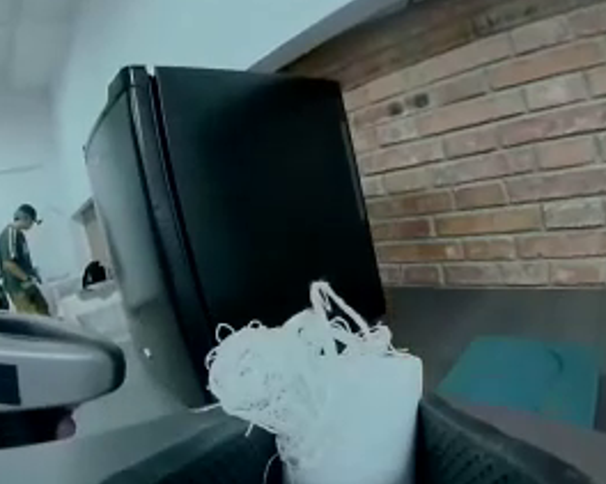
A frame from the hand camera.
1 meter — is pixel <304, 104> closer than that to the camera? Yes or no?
yes
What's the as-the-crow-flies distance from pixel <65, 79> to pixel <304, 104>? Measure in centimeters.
332.0 centimeters
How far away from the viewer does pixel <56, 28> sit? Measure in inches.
102.5 inches
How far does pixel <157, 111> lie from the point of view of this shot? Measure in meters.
0.407 meters
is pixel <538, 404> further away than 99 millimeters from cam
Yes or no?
yes
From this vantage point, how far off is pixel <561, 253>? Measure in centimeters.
56.2 centimeters
